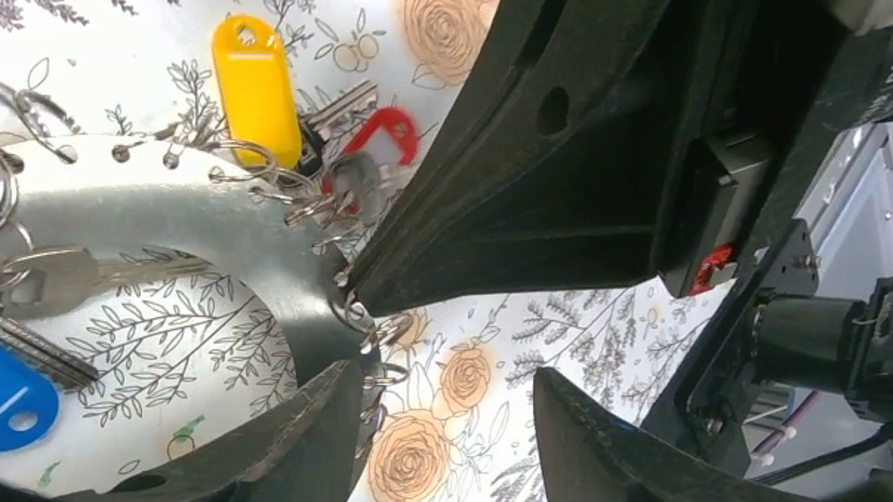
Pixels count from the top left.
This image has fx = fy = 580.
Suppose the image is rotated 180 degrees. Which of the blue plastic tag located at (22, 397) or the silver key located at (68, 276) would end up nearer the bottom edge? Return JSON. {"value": "the silver key"}
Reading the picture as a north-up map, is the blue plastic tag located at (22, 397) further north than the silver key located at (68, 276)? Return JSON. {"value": "no"}
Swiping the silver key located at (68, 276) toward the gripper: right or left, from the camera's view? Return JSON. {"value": "right"}
